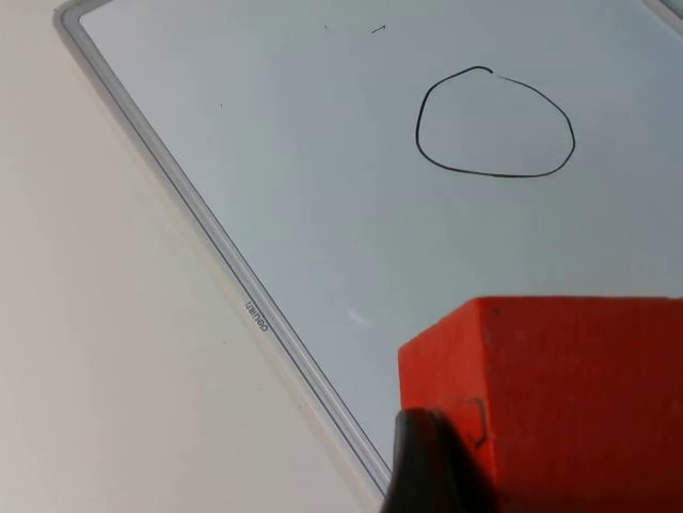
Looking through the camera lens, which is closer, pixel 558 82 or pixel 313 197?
pixel 313 197

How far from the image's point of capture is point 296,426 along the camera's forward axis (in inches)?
14.63

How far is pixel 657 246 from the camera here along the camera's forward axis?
1.371 feet

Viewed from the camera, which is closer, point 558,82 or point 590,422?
point 590,422

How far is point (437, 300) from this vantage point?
0.400 metres

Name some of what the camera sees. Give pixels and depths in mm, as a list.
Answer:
- circle (494, 119): 455 mm

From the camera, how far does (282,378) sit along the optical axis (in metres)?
0.383

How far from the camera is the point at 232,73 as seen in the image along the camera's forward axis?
472 millimetres

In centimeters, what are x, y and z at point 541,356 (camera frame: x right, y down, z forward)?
(3.0, 1.3, 10.0)

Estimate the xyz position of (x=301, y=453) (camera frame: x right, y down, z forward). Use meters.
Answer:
(-0.024, 0.103, 0.366)

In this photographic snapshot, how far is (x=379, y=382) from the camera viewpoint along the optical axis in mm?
380

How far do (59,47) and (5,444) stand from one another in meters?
0.286

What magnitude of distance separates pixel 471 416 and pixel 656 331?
31 mm

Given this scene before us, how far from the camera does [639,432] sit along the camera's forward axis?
0.096m

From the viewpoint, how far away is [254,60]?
0.476 meters

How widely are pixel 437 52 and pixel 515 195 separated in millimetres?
127

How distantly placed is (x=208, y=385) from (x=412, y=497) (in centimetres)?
32.0

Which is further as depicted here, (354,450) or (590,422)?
(354,450)
